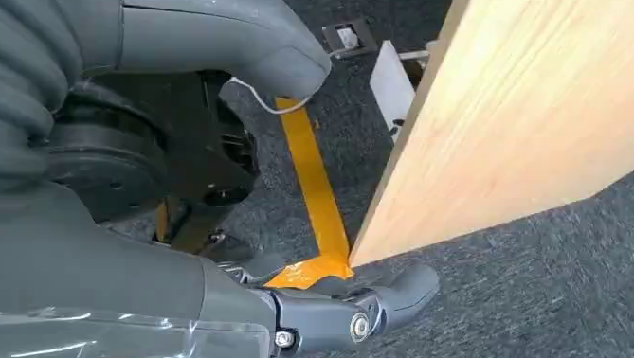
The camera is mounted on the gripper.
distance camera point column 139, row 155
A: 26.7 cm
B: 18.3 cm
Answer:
A
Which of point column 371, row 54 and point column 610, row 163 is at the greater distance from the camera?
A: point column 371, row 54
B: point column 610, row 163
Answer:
A
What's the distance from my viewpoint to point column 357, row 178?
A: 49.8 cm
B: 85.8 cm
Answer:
B
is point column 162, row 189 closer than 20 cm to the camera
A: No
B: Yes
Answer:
A
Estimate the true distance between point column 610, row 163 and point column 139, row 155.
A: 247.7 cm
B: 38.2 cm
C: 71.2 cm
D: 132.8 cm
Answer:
C
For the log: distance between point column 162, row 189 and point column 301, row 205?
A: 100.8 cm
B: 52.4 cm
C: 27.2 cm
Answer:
B
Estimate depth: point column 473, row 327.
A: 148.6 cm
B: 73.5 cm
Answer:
B
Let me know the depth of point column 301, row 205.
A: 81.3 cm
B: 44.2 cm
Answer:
A
